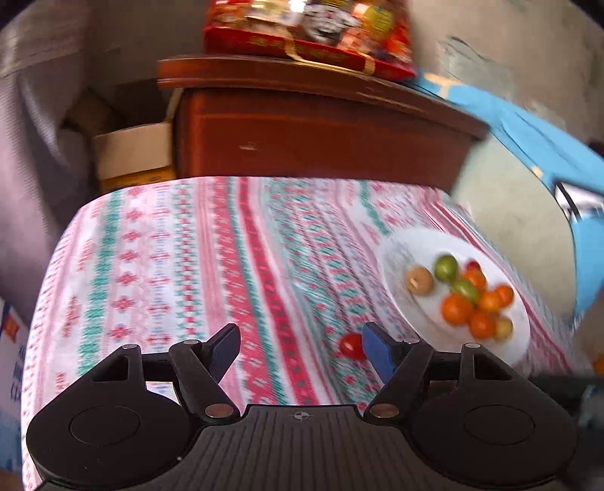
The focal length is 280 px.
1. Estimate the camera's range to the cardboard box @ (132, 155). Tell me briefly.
In camera coordinates, the cardboard box @ (132, 155) has a depth of 33.9 centimeters.
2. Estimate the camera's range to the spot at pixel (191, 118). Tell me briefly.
In camera coordinates, the spot at pixel (191, 118) has a depth of 24.5 centimeters.
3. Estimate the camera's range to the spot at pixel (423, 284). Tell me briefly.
In camera coordinates, the spot at pixel (423, 284) has a depth of 24.7 centimeters.
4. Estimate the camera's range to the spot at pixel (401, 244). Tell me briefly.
In camera coordinates, the spot at pixel (401, 244) has a depth of 30.6 centimeters.
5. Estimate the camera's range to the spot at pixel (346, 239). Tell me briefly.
In camera coordinates, the spot at pixel (346, 239) has a depth of 30.5 centimeters.
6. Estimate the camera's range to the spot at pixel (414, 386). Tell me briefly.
In camera coordinates, the spot at pixel (414, 386) has a depth of 6.9 centimeters.
